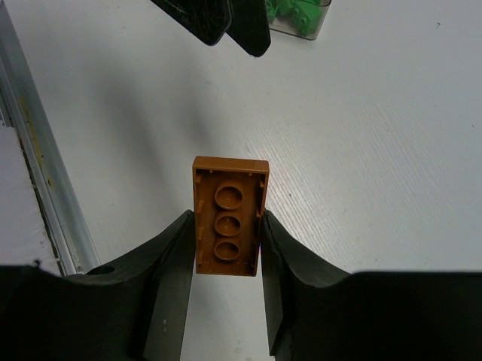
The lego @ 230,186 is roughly 0.030 meters across.
